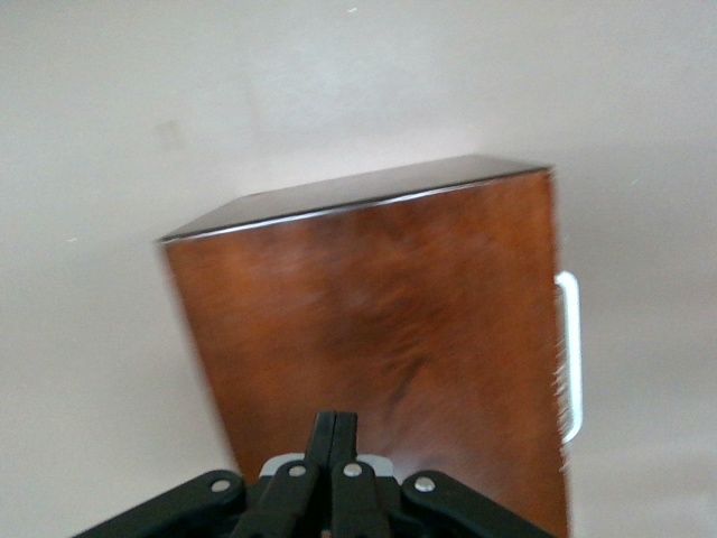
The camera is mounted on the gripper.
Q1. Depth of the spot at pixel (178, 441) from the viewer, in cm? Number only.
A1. 56.5

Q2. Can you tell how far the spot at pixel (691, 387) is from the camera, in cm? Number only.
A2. 55.2

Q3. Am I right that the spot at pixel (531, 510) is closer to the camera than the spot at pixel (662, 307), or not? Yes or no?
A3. yes

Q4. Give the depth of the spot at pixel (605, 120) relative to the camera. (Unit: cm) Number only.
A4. 46.0

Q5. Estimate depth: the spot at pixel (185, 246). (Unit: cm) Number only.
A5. 28.0

